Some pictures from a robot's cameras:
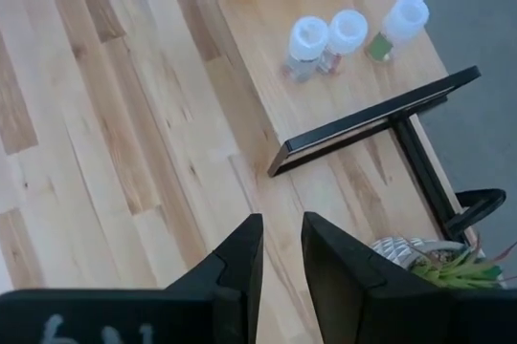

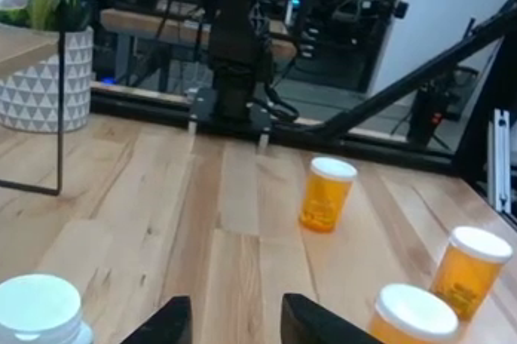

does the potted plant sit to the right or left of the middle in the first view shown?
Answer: right
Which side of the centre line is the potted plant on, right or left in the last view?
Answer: left
